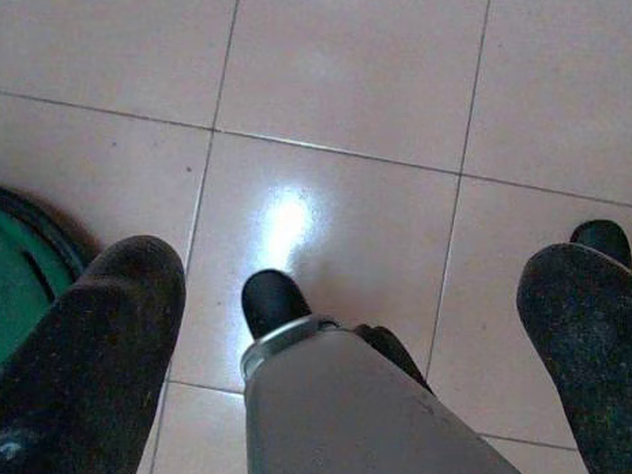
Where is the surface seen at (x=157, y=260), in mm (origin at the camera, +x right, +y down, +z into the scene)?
(-27, 4, 95)

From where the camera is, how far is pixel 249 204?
616 millimetres

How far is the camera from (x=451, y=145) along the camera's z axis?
2.024 ft

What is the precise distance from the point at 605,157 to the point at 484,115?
15.0 centimetres

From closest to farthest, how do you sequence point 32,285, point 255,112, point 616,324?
point 616,324 < point 32,285 < point 255,112

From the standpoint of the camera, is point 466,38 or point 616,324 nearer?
point 616,324

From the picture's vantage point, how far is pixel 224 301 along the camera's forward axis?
2.024ft

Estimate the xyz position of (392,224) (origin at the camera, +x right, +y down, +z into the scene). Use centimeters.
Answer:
(8.8, -1.6, 62.4)

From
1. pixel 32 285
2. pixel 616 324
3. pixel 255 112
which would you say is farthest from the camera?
pixel 255 112

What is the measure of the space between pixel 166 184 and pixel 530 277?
55.7 centimetres

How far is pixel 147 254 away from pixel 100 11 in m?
0.61

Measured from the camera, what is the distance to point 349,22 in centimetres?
61.3

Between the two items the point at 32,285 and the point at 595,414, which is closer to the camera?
the point at 595,414

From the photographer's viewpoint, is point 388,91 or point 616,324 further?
point 388,91

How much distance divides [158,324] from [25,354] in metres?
0.03

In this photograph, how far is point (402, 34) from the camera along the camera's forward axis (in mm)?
615

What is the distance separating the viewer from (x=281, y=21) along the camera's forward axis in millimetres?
611

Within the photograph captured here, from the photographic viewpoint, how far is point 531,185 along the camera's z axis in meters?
0.62

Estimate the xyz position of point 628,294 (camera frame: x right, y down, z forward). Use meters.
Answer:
(0.045, 0.008, 0.078)

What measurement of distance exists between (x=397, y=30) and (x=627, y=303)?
592 mm

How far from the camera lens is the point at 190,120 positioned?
2.015ft

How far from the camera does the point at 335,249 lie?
0.62 meters

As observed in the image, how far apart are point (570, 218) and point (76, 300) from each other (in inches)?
25.18
